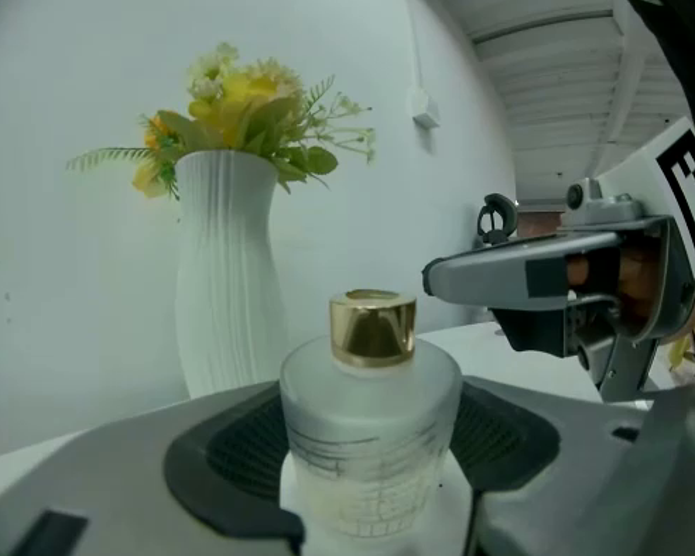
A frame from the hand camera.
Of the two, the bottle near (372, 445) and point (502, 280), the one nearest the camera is the bottle near (372, 445).
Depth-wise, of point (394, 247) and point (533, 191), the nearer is point (394, 247).
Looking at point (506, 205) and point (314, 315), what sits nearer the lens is point (314, 315).
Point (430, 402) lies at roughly 0.058 meters from the camera.
